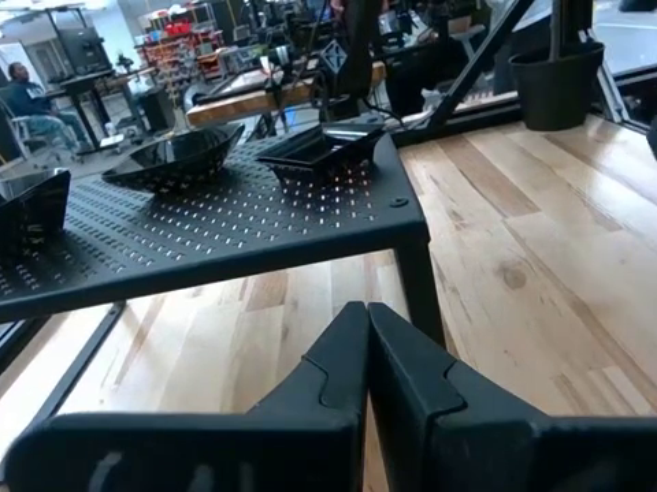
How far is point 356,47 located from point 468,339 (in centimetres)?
46.3

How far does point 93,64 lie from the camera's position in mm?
3384

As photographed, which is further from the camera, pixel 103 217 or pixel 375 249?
pixel 103 217

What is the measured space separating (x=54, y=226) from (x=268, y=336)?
178mm

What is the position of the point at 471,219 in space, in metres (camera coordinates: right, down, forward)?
(0.151, -0.028, 0.467)

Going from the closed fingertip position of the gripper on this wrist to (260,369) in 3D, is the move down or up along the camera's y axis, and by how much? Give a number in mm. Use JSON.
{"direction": "down", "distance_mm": 75}

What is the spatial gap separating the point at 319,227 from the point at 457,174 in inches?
16.75

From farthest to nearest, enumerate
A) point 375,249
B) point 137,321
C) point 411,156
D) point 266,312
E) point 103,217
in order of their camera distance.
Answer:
point 411,156 → point 137,321 → point 266,312 → point 103,217 → point 375,249

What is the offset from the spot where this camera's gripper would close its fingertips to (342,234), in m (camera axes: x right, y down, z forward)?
(-0.005, -0.025, 0.087)

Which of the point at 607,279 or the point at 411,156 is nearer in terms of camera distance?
the point at 607,279

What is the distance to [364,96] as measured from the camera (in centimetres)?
70.5

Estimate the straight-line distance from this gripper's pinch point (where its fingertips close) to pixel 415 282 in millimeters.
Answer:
105

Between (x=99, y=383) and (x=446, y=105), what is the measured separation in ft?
2.073

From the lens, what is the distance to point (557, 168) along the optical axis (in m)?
0.529

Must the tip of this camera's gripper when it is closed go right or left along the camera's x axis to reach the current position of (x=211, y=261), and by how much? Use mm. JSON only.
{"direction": "left", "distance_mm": 65}

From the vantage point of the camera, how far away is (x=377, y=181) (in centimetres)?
24.4

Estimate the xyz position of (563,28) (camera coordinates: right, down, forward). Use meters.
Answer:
(0.337, -0.314, 0.632)

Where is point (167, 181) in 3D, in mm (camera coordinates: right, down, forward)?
(-109, -44, 302)

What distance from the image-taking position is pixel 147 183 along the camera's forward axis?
30.3 cm

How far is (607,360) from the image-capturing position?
0.269 meters

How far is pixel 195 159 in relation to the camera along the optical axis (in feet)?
0.984

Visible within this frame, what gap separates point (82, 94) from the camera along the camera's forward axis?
349.3 cm

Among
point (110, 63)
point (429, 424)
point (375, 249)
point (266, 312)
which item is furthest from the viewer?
point (110, 63)

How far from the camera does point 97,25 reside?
328.7 cm

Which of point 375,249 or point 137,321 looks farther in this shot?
point 137,321

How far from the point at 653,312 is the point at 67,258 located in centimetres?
37.0

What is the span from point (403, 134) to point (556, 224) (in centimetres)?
37.2
